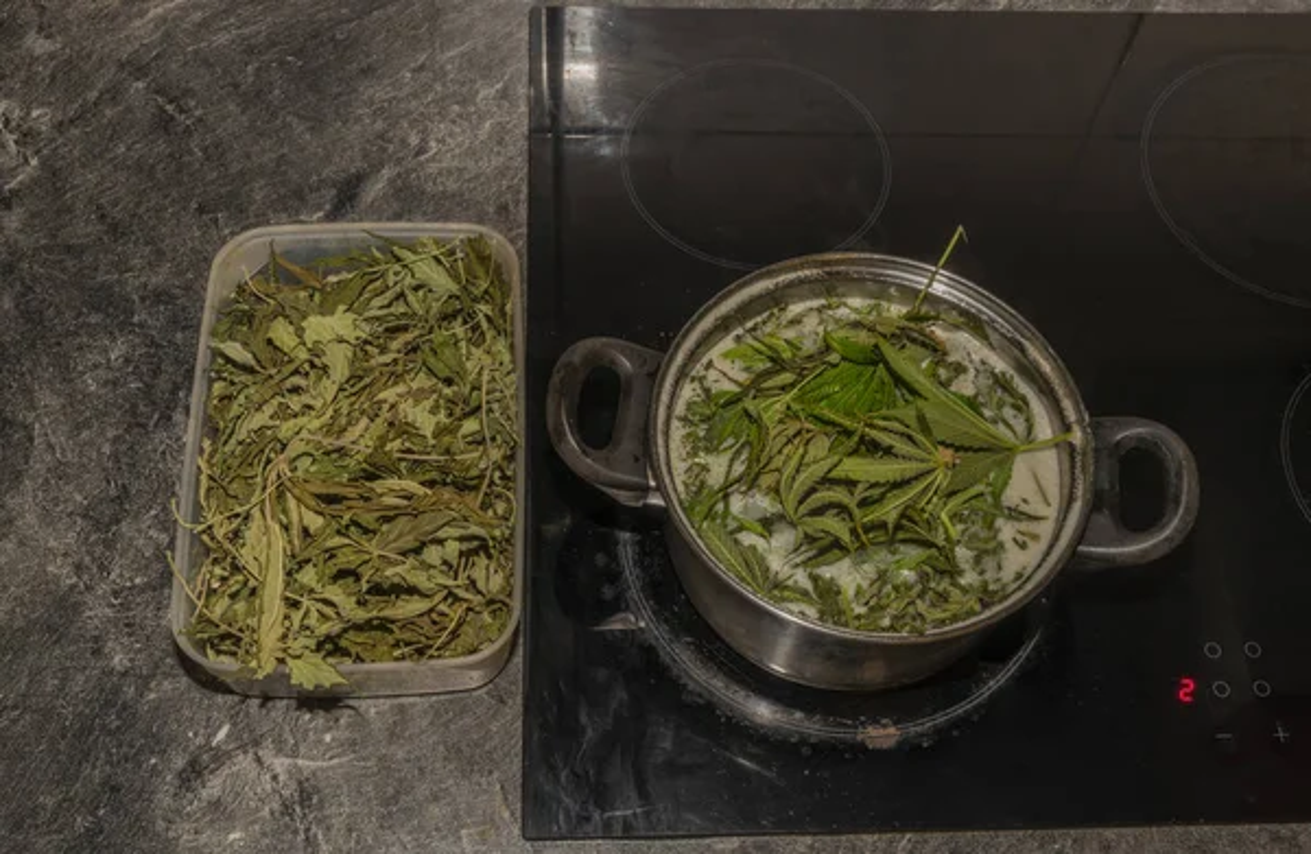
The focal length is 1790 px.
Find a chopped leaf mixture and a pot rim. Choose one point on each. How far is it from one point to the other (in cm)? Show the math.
Chopped leaf mixture: at (359, 461), depth: about 79.5 cm
Pot rim: at (940, 295), depth: about 81.4 cm
Offset across the image: about 27.2 cm
Depth offset = 81.4 - 79.5 = 1.9 cm
Straight-line distance = sqrt(offset across the image^2 + depth offset^2) = sqrt(27.2^2 + 1.9^2) = 27.3 cm
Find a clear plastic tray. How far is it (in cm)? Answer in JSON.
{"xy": [189, 494], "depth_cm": 79.4}
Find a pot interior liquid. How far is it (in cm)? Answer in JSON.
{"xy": [881, 558], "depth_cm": 77.0}
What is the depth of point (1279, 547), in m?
0.842
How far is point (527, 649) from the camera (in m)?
0.796
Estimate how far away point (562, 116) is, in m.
0.938
